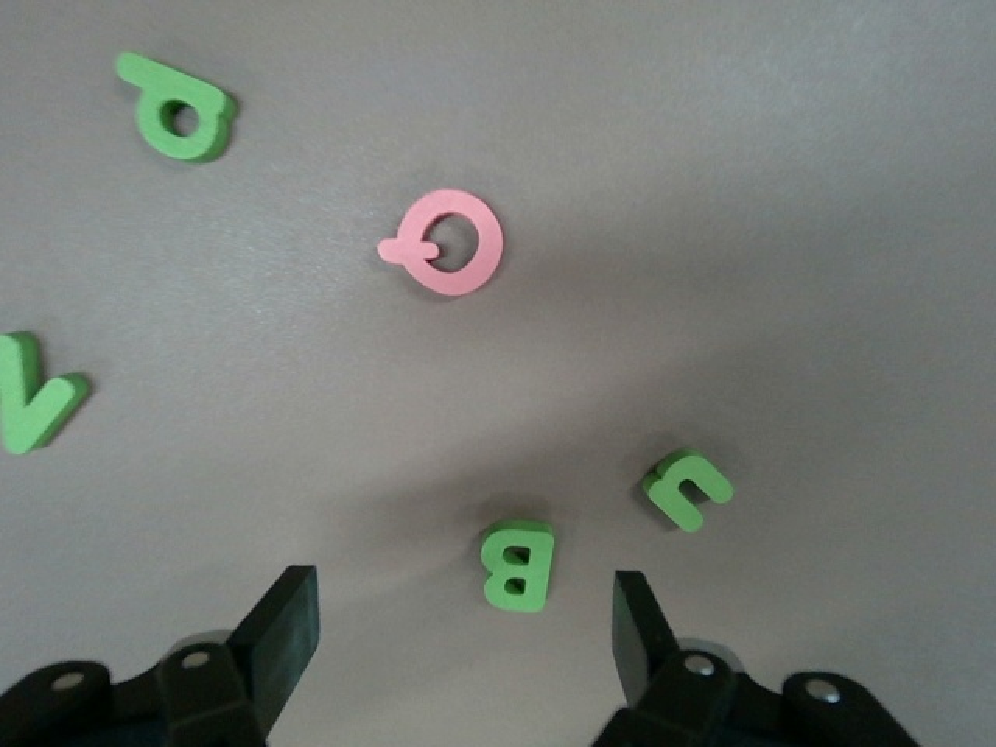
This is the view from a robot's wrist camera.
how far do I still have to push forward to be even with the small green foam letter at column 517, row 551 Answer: 0.05 m
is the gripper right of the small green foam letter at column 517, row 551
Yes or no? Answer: No
